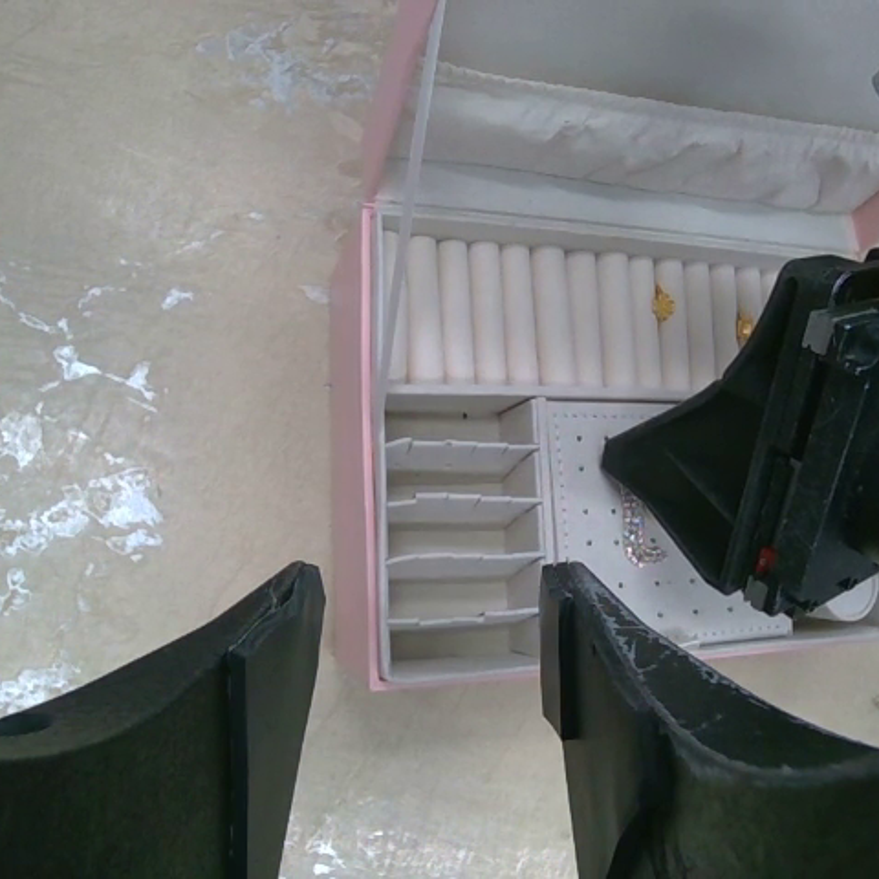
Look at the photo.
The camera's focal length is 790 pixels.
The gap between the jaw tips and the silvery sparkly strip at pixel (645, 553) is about 171 mm.
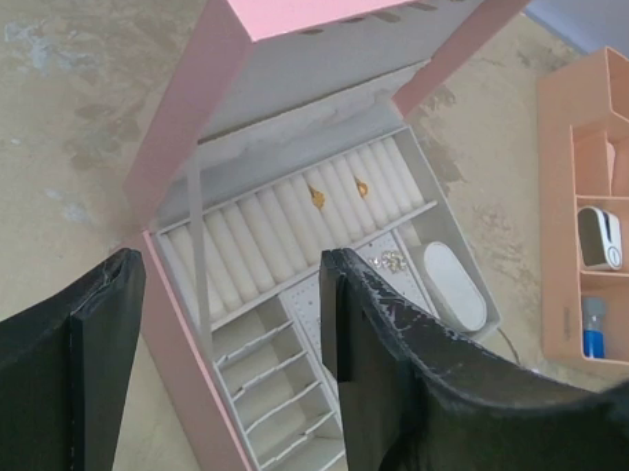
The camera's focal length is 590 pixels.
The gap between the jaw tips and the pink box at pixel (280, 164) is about 242 mm.
